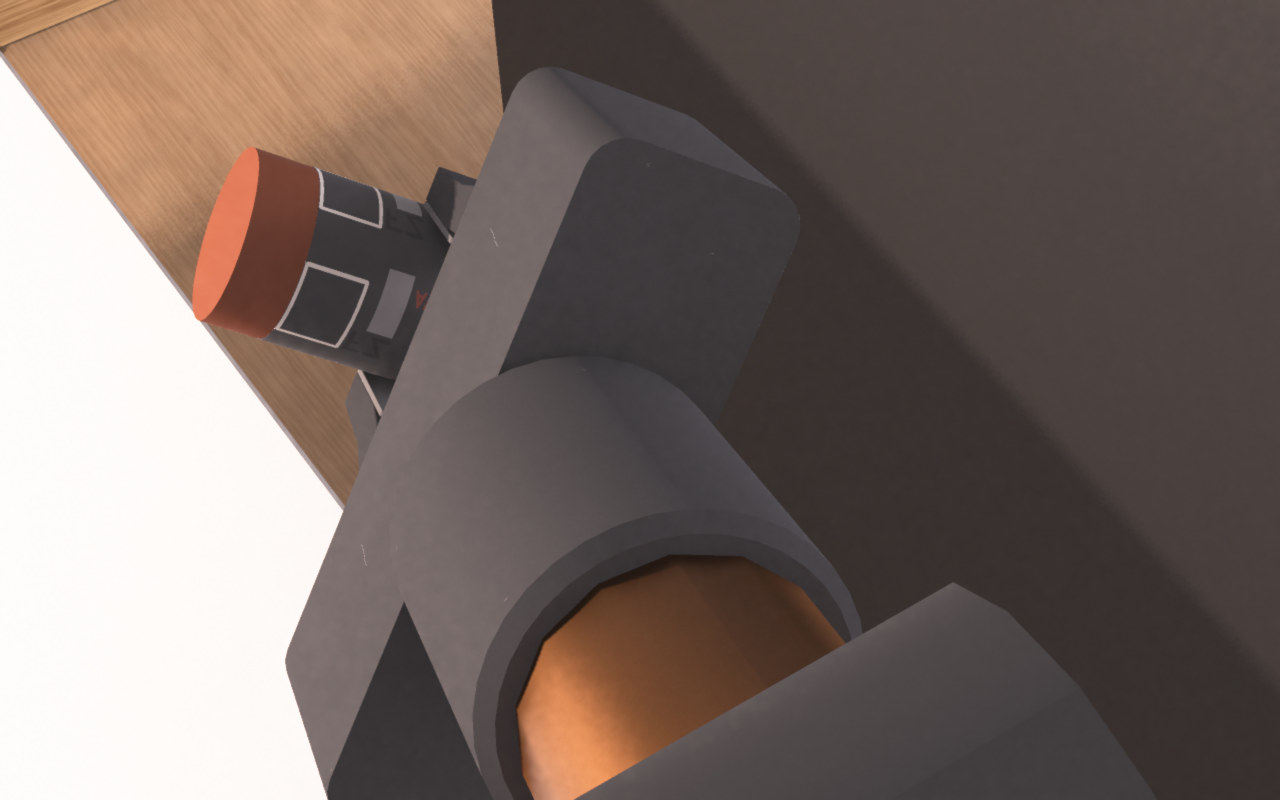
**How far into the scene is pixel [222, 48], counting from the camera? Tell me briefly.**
Somewhere near 193.8 centimeters.

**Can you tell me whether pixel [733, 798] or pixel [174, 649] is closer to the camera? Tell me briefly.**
Pixel [733, 798].

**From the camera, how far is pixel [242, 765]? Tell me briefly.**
Approximately 84.0 centimeters.

